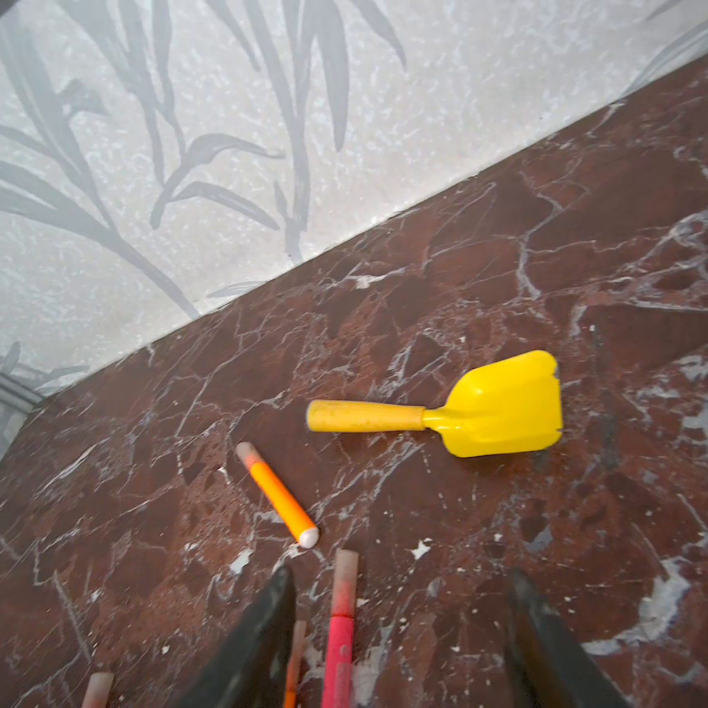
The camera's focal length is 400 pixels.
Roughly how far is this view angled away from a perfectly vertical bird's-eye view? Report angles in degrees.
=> 51
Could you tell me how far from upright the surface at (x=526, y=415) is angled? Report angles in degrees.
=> 76
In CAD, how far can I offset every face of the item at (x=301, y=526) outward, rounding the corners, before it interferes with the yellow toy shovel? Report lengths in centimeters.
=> 4.9
